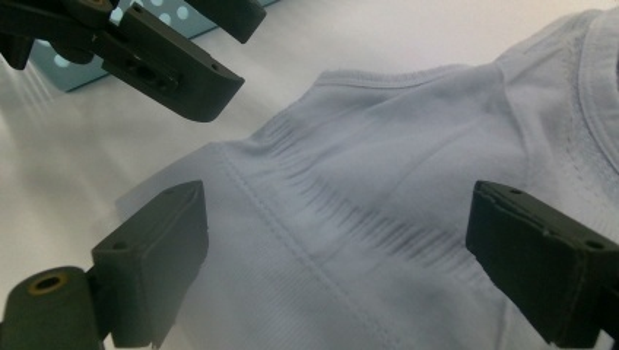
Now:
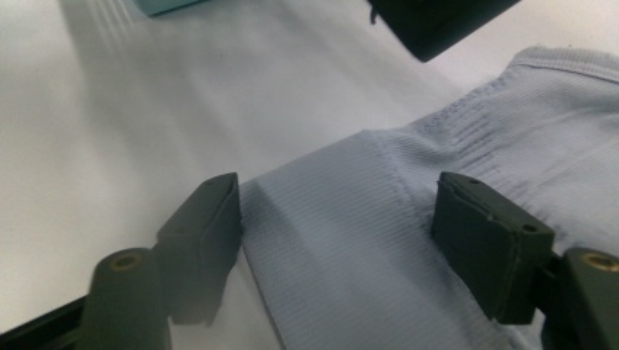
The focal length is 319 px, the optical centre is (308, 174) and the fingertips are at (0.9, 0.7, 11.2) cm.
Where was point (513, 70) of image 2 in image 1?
[311, 88]
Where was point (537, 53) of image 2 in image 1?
[324, 75]
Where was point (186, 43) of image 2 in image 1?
[95, 107]
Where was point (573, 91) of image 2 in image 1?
[341, 96]
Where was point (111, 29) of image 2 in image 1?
[35, 106]
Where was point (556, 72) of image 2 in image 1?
[333, 86]
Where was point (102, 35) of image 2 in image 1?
[28, 111]
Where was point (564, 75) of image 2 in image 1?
[338, 86]
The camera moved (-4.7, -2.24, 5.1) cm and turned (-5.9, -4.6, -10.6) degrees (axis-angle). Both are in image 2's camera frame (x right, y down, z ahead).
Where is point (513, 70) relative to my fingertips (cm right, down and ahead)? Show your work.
Match in image 1: (311, 88)
Lens distortion: small
Without the rotation = (311, 88) rotated by (5.9, 4.6, 10.6) degrees = (357, 56)
Shift in x = 357 − 513 = -156 px
Pixels from centre = 357 − 308 = 49 px
Depth = (focal length × move right − pixels from centre × move ahead) / shift = (319 × (-4.7) − 49 × 5.1) / (-156) = (-1499.3 − 249.9) / (-156) = -1749.2 / (-156) = 11.2 cm
Right of the camera = (x − centre x) × depth / focal length = (513 − 308) × 11.2 / 319 = 7.2 cm
Down from the camera = (y − centre y) × depth / focal length = (70 − 174) × 11.2 / 319 = -3.7 cm
From the fingertips = (right, down, depth) − fingertips = (7.2, -3.7, 11.2) − (0.9, 0.7, 11.2) = (6.3, -4.4, 0.0) cm
Would the fingertips close on that exact spot? no
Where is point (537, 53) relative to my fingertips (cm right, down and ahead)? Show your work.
Match in image 1: (324, 75)
Lens distortion: small
Without the rotation = (324, 75) rotated by (5.9, 4.6, 10.6) degrees = (373, 44)
Shift in x = 373 − 537 = -164 px
Pixels from centre = 373 − 308 = 65 px
Depth = (focal length × move right − pixels from centre × move ahead) / shift = (319 × (-4.7) − 65 × 5.1) / (-164) = (-1499.3 − 331.5) / (-164) = -1830.8 / (-164) = 11.2 cm
Right of the camera = (x − centre x) × depth / focal length = (537 − 308) × 11.2 / 319 = 8.0 cm
Down from the camera = (y − centre y) × depth / focal length = (53 − 174) × 11.2 / 319 = -4.2 cm
From the fingertips = (right, down, depth) − fingertips = (8.0, -4.2, 11.2) − (0.9, 0.7, 11.2) = (7.1, -4.9, 0.0) cm
Would the fingertips close on that exact spot? no
